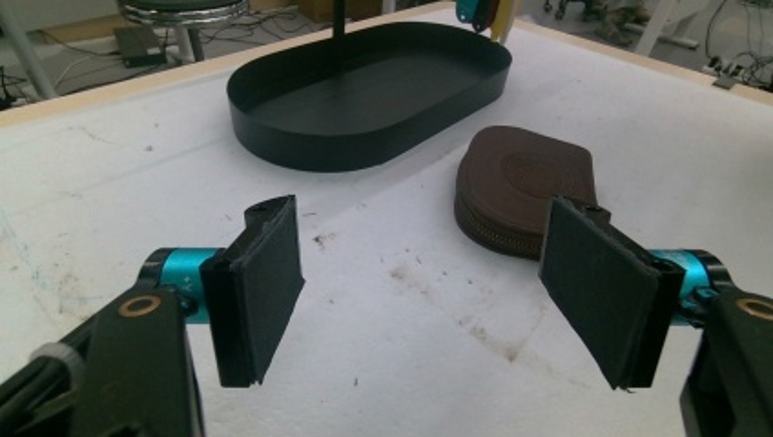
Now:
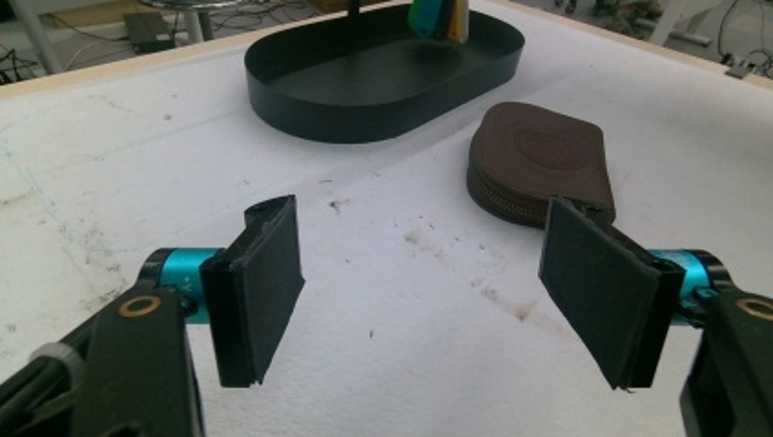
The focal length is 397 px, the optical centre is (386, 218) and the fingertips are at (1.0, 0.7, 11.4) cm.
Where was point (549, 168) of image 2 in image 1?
[536, 197]
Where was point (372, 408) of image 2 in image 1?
out of view
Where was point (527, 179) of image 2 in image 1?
[515, 209]
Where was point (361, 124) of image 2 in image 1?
[347, 151]
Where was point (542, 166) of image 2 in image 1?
[530, 195]
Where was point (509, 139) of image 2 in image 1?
[496, 165]
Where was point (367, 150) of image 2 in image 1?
[352, 178]
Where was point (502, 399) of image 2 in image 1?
out of view
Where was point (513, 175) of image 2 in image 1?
[500, 206]
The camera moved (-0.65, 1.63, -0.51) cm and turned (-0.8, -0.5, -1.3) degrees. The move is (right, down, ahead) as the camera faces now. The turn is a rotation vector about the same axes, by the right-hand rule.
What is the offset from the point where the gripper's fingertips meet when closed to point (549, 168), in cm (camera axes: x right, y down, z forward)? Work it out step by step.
Match in image 1: (536, 197)
Lens distortion: small
With the camera's turn undone = (536, 197) rotated by (0.8, 0.5, 1.3) degrees = (541, 195)
Shift in y = 195 - 168 = 27 px
Pixels from centre = 195 - 218 = -23 px
Depth = (focal length * move down - pixels from centre * move ahead) / shift = (397 * 1.63 - (-23) * (-0.51)) / 27 = (647.11 - 11.73) / 27 = 635.38 / 27 = 23.5 cm
Right of the camera = (x - centre x) * depth / focal length = (549 - 386) * 23.5 / 397 = 9.6 cm
Down from the camera = (y - centre y) * depth / focal length = (168 - 218) * 23.5 / 397 = -3.0 cm
Offset = (right, down, depth) - fingertips = (9.6, -3.0, 23.5) - (1.0, 0.7, 11.4) = (8.6, -3.7, 12.1) cm
Between the fingers? no
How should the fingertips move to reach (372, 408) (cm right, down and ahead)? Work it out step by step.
Match in image 1: out of view, so can't triangulate
Depth: about 15.3 cm
Right of the camera = (x - centre x) * depth / focal length = (372 - 386) * 15.3 / 397 = -0.5 cm
Down from the camera = (y - centre y) * depth / focal length = (408 - 218) * 15.3 / 397 = 7.3 cm
Offset = (right, down, depth) - fingertips = (-0.5, 7.3, 15.3) - (1.0, 0.7, 11.4) = (-1.5, 6.6, 3.9) cm
Between the fingers? no
